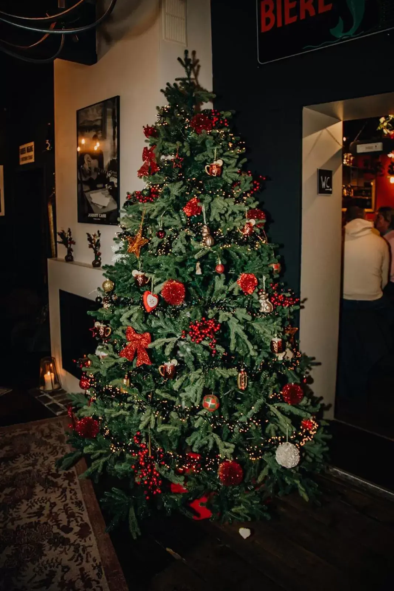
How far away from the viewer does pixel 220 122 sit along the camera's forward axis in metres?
2.93

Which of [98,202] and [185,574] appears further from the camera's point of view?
[98,202]

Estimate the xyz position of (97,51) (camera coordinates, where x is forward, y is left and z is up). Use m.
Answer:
(3.96, 0.87, 2.14)

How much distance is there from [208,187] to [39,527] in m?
2.27

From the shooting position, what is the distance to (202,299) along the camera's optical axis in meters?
2.74

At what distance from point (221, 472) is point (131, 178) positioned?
2.31 meters

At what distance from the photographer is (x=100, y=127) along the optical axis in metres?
3.90

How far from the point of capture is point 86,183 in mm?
4156

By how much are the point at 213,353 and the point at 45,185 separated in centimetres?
390

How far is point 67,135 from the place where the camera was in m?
4.50

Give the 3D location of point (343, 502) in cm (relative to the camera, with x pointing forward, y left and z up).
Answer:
(283, -92, -130)

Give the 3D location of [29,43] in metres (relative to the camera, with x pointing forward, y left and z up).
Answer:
(3.54, 1.31, 1.97)

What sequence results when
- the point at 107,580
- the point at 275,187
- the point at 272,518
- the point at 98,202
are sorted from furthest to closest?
the point at 98,202, the point at 275,187, the point at 272,518, the point at 107,580

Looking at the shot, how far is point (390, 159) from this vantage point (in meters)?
7.54

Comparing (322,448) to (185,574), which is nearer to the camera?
(185,574)

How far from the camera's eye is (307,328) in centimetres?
343

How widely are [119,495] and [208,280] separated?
4.69 ft

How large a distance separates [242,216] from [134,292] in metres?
0.84

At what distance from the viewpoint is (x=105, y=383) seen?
2955mm

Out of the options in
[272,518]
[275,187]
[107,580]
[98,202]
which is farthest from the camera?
[98,202]

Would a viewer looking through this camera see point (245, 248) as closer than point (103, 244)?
Yes

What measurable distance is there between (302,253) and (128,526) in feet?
6.95

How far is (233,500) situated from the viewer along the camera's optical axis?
275 cm
